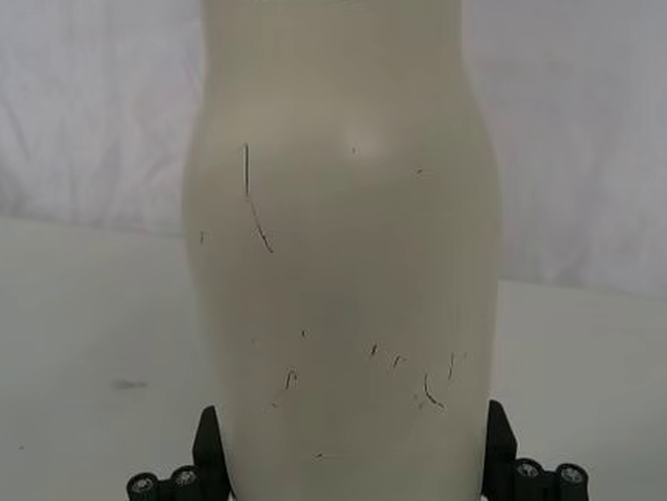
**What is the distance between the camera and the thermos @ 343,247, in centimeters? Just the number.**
10.6

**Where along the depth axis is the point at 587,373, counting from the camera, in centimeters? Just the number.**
32.6

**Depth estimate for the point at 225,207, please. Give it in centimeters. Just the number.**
10.9

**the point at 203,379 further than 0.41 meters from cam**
no

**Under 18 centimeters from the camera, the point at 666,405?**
no

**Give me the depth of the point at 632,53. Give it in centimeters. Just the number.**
38.4

